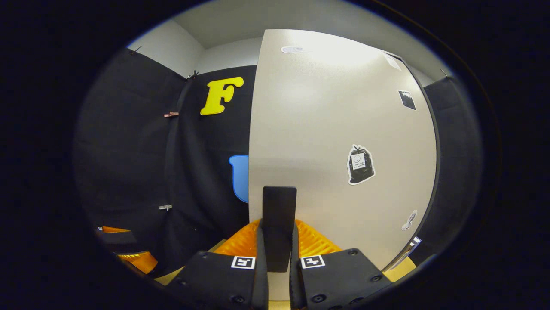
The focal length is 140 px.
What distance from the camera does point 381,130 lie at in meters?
0.155

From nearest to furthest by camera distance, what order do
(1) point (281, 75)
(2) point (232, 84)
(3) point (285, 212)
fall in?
(3) point (285, 212) → (1) point (281, 75) → (2) point (232, 84)

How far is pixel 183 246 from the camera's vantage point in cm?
70.3

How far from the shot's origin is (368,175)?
156mm

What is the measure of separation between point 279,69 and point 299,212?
0.236 metres

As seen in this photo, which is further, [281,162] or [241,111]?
[241,111]

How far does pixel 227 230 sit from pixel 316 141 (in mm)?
928

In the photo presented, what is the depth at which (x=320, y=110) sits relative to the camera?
0.543 feet

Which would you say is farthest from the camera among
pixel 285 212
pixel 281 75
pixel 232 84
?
pixel 232 84

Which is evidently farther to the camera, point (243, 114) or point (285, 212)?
point (243, 114)

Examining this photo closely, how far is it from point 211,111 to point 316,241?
91.5cm

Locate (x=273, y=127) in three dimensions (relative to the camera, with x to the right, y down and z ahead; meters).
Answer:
(-0.003, -0.044, 0.168)

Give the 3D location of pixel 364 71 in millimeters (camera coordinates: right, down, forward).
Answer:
(152, -170, 155)

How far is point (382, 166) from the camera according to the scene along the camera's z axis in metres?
0.154

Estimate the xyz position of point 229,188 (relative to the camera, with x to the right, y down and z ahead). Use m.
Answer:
(-0.281, 0.205, 0.788)

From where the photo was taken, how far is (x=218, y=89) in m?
0.764

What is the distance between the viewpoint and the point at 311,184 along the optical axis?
0.165 m

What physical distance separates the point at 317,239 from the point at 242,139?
746mm

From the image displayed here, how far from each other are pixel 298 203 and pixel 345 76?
22.5 cm

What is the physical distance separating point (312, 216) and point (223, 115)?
81.6cm

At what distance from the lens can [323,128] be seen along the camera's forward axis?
0.542 feet

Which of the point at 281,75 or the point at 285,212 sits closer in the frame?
the point at 285,212

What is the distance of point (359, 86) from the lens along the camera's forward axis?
15.8 cm
